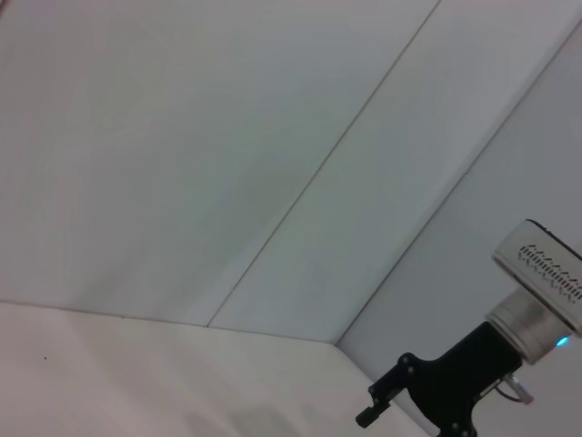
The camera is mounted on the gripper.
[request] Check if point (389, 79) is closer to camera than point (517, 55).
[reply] yes
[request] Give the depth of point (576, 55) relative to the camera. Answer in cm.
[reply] 90.9 centimeters
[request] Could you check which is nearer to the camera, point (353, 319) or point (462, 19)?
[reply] point (462, 19)
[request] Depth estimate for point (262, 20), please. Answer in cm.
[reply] 47.5 centimeters
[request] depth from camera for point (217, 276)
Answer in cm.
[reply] 64.8 centimeters
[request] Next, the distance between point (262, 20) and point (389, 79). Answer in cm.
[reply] 22.5 centimeters
